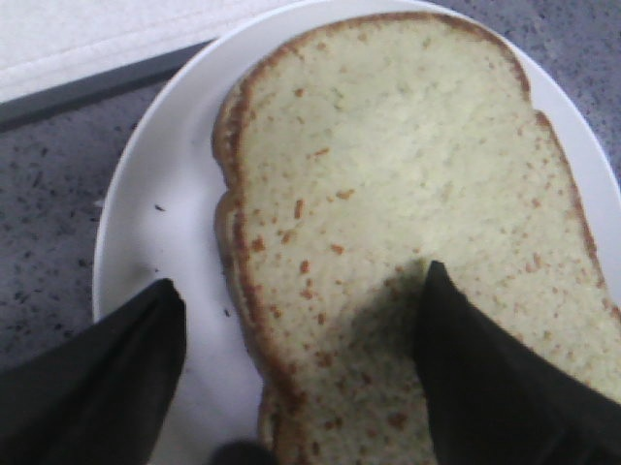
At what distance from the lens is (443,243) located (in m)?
0.133

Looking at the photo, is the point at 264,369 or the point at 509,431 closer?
the point at 509,431

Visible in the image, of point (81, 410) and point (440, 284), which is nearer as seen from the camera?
point (81, 410)

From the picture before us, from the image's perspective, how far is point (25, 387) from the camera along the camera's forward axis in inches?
2.69

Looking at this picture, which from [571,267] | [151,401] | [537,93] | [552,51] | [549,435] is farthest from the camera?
[552,51]

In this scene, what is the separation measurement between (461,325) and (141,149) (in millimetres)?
94

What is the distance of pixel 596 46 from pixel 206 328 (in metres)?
0.204

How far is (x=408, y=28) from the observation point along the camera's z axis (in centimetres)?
13.7

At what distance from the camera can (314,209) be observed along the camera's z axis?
126mm

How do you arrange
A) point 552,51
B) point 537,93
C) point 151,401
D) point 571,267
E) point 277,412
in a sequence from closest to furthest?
1. point 151,401
2. point 277,412
3. point 571,267
4. point 537,93
5. point 552,51

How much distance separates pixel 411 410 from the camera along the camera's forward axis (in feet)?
0.406

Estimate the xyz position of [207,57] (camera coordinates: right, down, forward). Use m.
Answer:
(-0.030, -0.044, 0.136)

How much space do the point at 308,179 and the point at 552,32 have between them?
0.148m

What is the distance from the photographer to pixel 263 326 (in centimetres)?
11.9

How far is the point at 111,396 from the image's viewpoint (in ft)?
0.262

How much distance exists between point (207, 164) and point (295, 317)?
0.056 meters

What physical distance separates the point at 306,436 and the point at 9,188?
4.19 inches

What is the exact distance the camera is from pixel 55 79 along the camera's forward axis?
0.138m

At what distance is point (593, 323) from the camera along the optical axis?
0.141 meters

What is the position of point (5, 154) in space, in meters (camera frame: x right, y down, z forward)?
(-0.088, -0.016, 0.137)

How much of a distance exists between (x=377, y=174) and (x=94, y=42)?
93 mm

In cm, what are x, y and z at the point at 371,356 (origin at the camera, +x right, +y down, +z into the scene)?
(1.5, 3.8, 12.3)
